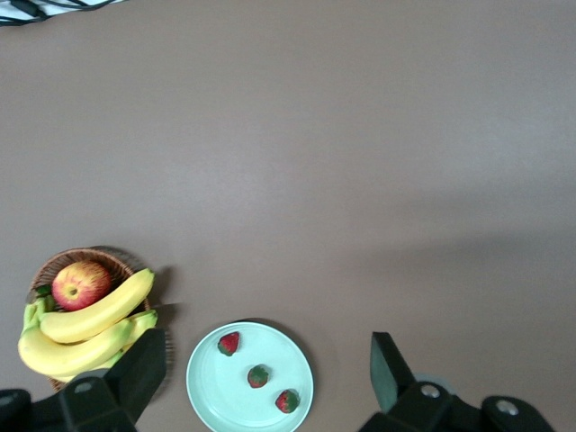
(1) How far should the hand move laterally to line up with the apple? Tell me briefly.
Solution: About 29.3cm to the left.
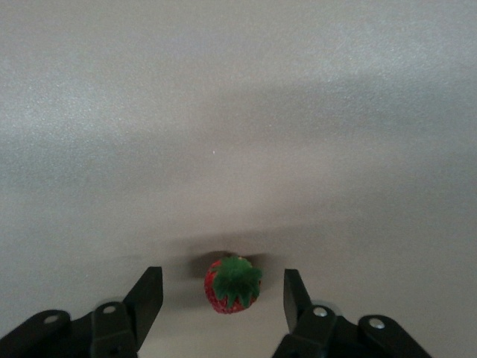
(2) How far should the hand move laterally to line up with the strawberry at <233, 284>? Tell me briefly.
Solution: About 0.7cm to the right.
